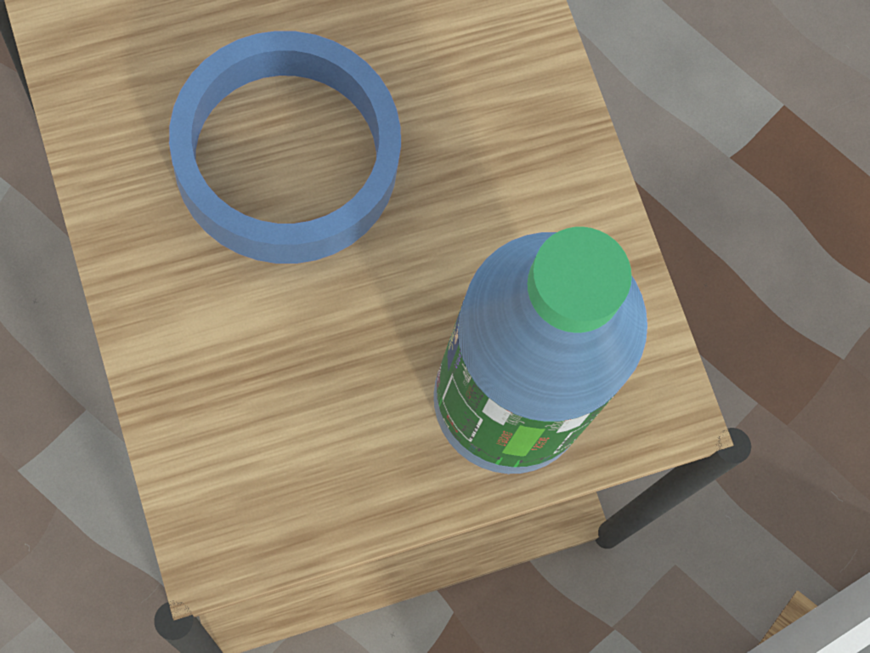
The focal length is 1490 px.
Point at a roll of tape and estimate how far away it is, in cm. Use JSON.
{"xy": [275, 62], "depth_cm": 62.5}
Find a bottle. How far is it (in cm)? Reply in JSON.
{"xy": [539, 348], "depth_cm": 47.1}
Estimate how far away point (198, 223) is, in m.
0.616
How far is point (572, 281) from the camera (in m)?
0.449
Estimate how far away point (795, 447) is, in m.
0.887
